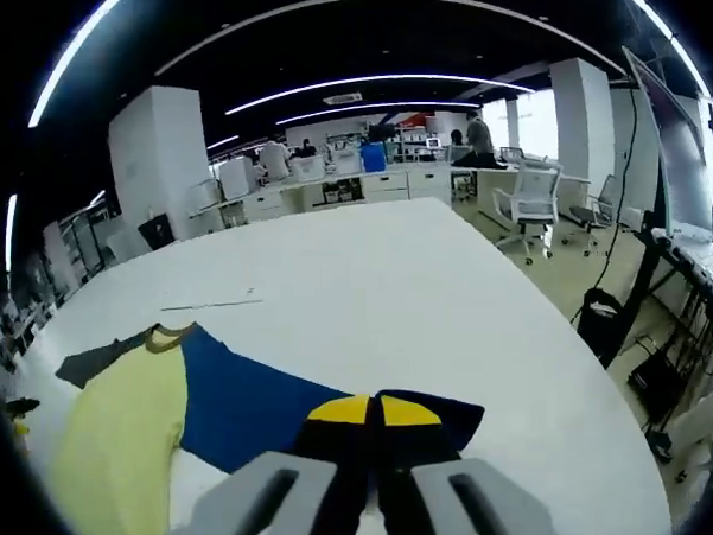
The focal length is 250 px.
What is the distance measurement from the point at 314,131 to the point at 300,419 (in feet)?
22.09

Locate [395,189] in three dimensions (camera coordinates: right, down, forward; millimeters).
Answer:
(337, -687, 2093)

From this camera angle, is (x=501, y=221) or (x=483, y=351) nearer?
(x=483, y=351)

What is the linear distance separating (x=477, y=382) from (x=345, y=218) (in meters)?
0.66

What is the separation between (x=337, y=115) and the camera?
553.9 centimetres

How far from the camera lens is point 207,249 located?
0.78 meters

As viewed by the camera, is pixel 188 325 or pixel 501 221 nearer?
pixel 188 325

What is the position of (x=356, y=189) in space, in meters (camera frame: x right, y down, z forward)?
(-0.008, -1.434, 4.421)

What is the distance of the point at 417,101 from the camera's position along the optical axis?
517.4 centimetres

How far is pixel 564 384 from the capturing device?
165 millimetres

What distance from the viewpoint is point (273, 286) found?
0.45 meters

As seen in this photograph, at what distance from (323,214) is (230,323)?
62.7 cm

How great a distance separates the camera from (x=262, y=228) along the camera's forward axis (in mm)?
880

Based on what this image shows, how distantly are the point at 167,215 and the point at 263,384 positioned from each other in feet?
9.31

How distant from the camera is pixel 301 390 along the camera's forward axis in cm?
23.0

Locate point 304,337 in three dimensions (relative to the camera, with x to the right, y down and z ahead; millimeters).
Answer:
(-68, 91, 312)

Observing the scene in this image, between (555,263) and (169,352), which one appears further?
(555,263)

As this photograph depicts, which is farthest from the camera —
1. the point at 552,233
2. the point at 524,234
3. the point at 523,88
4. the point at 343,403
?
the point at 523,88

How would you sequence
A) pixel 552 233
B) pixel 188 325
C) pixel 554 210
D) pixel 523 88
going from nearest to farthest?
pixel 188 325
pixel 554 210
pixel 552 233
pixel 523 88

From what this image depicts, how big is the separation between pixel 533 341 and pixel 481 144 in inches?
176.35

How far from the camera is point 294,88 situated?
12.531 ft

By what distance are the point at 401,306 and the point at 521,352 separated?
173 millimetres

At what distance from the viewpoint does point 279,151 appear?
3.76 metres
